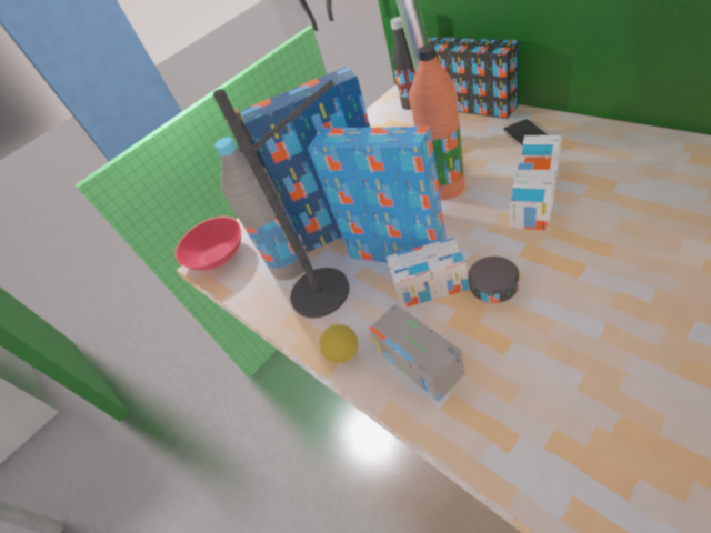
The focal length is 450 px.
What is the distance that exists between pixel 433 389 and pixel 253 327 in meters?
0.389

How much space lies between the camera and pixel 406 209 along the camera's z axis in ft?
2.500

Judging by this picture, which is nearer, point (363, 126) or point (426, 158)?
point (426, 158)

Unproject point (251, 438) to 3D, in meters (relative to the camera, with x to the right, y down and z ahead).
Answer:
(-0.389, 0.643, 1.675)

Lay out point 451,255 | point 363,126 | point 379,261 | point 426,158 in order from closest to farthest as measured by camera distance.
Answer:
point 426,158, point 451,255, point 363,126, point 379,261

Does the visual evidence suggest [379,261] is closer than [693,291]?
No

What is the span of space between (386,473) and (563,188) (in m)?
1.060

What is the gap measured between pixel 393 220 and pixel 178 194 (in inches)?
31.93

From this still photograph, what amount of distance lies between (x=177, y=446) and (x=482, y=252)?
1472mm

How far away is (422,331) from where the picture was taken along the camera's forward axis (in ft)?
2.244

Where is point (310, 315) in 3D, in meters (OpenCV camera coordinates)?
(-0.085, 0.093, 0.842)

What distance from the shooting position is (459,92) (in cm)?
114.1

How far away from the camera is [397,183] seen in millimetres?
724

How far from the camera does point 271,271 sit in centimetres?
93.2

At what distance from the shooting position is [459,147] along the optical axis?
0.899 meters

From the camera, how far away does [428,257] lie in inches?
30.58

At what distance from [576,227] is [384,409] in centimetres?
49.1

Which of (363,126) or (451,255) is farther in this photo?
(363,126)

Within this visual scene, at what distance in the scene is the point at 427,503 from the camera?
1.380 m

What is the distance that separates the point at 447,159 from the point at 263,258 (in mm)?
419

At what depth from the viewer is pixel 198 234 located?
106.8cm

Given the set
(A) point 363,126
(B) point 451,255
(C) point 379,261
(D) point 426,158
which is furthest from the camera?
(C) point 379,261

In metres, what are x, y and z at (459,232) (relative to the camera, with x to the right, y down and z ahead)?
(0.209, -0.068, 0.901)
